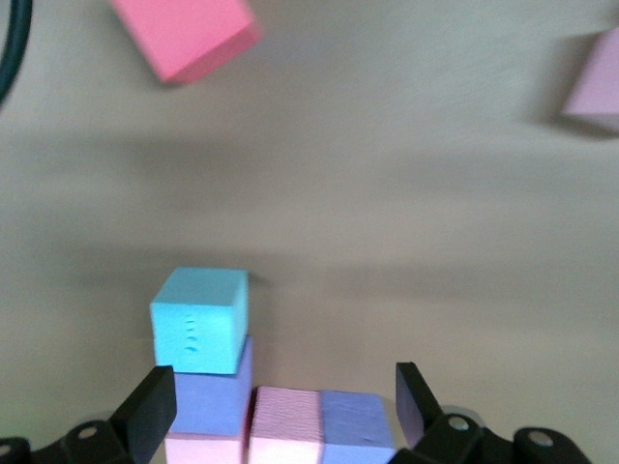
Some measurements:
Roughly how much farther back than the point at (550, 437) is the point at (322, 132), in cm?
19.2 cm.
ok so the point at (486, 292) and the point at (221, 318), which one is further away from the camera in this shot
The point at (486, 292).
Is the gap between the camera and the point at (501, 209) smaller than 20 cm? Return a boolean.
False
Quick one: depth of the point at (31, 375), in cm?
35.8 cm.
What's the z-distance of the point at (45, 420) from the camera, in cm?
37.7 cm.
